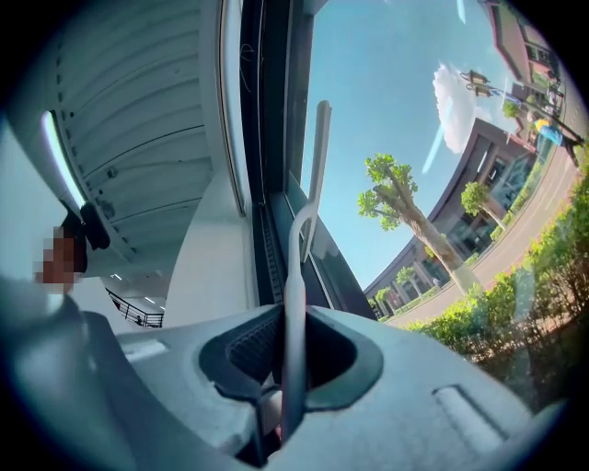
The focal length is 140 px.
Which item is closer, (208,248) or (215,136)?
(208,248)

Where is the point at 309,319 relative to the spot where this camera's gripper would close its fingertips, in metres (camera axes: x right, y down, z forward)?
(0.016, 0.007, -0.015)

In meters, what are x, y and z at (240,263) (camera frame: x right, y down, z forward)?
(-0.137, 0.065, 0.322)

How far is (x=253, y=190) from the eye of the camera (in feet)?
1.222

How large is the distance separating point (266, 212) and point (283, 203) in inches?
2.17

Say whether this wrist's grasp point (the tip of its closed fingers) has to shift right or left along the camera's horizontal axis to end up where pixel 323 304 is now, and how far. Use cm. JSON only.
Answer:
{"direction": "right", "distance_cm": 4.8}

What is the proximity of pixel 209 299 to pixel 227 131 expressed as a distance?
14.38 inches

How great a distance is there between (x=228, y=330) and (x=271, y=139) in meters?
0.379

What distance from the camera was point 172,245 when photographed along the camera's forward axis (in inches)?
57.83

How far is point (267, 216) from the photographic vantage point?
1.149 ft

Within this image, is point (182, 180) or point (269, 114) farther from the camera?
point (182, 180)

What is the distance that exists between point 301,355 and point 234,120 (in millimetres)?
398

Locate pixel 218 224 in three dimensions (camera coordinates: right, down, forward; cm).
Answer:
(-25.1, -3.9, 41.0)

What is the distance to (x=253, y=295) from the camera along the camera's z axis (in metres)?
0.271

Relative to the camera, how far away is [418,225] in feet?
7.477

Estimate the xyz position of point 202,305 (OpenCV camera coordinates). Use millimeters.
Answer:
(-198, 145, 241)

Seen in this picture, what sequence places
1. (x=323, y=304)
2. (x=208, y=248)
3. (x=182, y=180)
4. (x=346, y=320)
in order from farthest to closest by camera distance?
(x=182, y=180)
(x=208, y=248)
(x=323, y=304)
(x=346, y=320)

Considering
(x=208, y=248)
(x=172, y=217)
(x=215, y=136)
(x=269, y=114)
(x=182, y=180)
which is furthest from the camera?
(x=172, y=217)

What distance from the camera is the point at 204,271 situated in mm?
296

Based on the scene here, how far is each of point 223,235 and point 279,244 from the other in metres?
0.205

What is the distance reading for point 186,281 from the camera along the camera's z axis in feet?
0.891

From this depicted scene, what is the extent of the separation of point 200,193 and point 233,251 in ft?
4.151

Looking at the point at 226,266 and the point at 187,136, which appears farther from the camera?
the point at 187,136

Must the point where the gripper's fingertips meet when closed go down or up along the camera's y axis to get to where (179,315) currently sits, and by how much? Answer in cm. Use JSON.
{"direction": "down", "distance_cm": 11.4}

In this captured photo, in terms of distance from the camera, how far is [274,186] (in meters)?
0.401

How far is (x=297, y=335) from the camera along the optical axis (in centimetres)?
8.5

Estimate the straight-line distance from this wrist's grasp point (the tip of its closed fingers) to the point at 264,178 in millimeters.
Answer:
334
